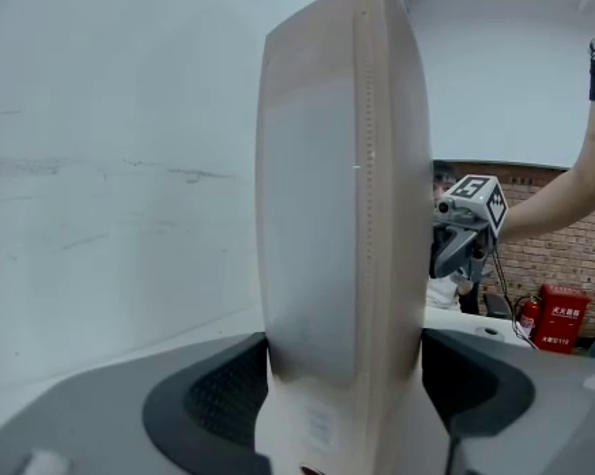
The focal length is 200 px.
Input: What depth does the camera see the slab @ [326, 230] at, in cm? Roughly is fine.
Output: 6 cm
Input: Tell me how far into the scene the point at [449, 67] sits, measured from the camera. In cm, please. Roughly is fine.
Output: 107 cm
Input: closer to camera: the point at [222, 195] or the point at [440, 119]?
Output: the point at [222, 195]
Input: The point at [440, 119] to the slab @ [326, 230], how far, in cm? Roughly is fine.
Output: 179 cm
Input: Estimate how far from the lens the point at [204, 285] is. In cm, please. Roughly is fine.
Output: 40 cm
